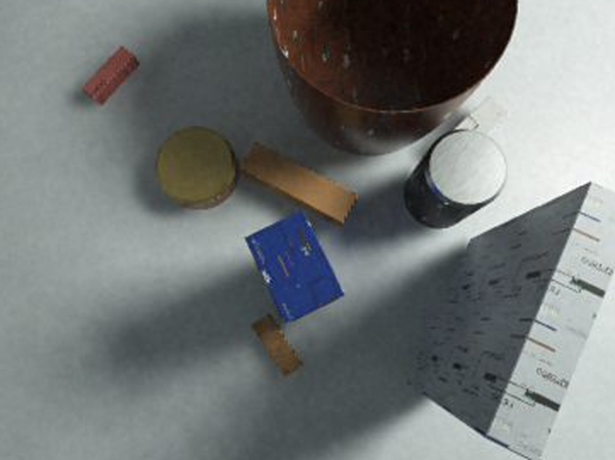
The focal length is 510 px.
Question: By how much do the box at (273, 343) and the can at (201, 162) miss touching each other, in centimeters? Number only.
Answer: 12.9

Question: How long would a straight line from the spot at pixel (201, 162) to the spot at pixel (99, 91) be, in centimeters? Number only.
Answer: 14.6

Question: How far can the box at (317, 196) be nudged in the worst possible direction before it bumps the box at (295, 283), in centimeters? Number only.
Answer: 3.0

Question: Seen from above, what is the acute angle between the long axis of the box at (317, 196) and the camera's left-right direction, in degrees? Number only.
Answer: 29

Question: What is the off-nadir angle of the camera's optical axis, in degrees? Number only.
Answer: 10

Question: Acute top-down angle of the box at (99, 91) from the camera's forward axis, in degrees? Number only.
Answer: 41

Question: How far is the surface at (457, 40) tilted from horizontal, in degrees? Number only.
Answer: 81

